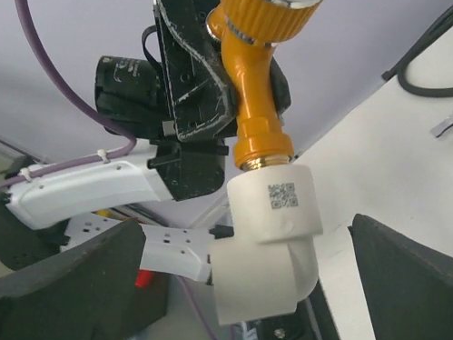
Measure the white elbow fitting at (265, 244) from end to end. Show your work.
Real size: about 5.6 cm
Edges: (254, 170), (276, 314)
Apparent size = sqrt((276 - 254)^2 + (314 - 170)^2) = 146 px
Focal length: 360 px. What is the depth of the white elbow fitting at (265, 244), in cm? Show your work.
Depth = focal length * real size / apparent size = 360 * 5.6 / 146 = 13.8 cm
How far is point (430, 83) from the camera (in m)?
0.570
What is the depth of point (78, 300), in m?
0.093
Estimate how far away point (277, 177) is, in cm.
14.0
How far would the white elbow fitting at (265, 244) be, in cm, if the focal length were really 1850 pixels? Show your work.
Depth = focal length * real size / apparent size = 1850 * 5.6 / 146 = 71.0 cm
